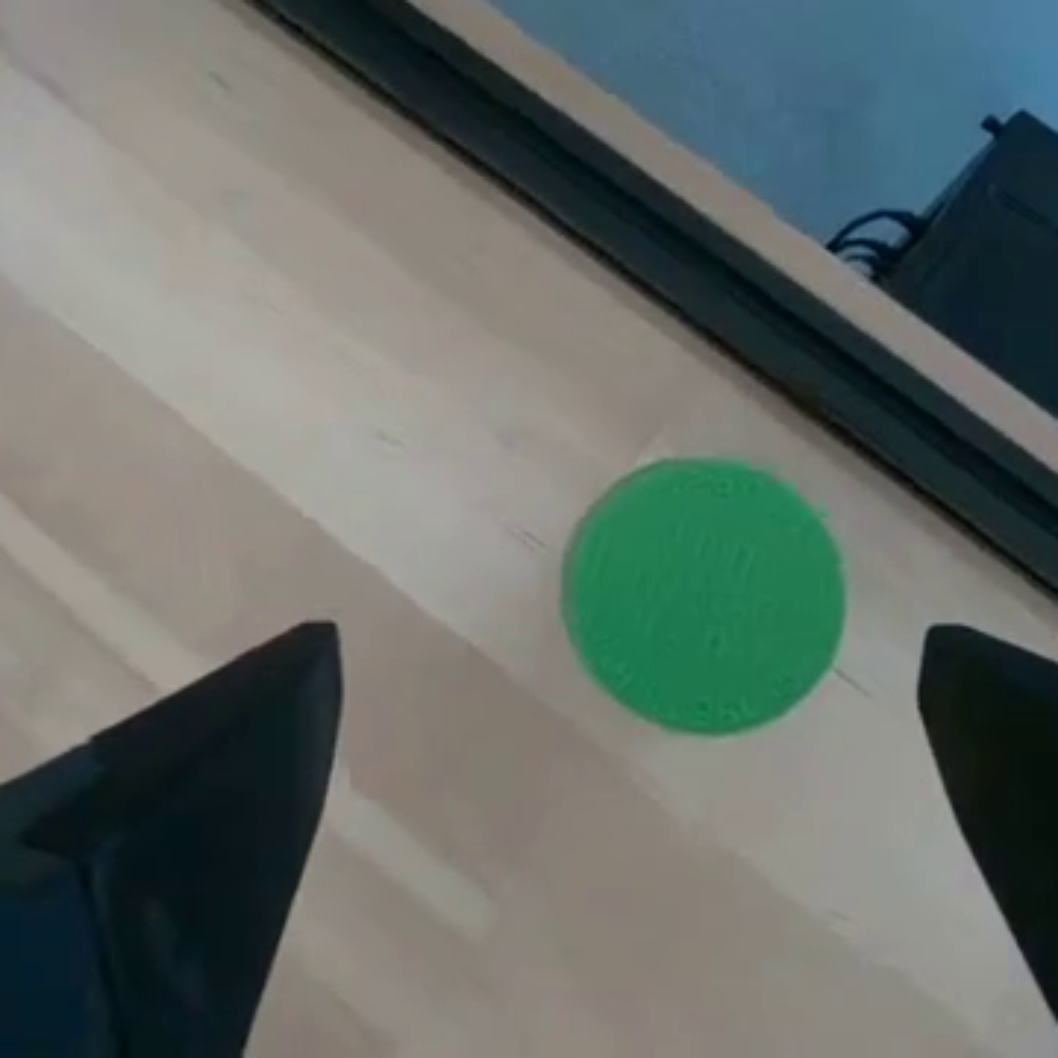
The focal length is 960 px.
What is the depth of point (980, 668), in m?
0.10
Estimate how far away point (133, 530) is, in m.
0.25
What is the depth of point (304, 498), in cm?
25.2
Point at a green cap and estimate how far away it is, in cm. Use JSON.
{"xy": [706, 592], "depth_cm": 15.1}
